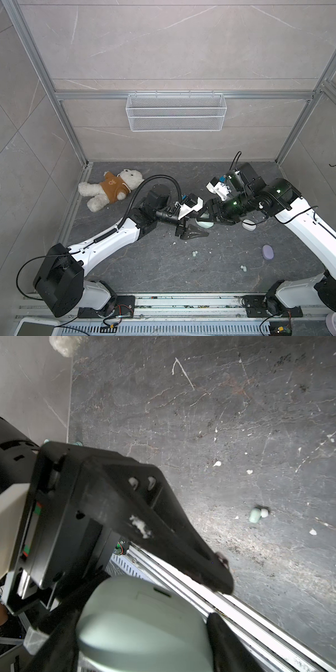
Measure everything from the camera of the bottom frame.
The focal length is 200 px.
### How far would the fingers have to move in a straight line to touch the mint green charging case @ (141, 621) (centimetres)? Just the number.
2.1

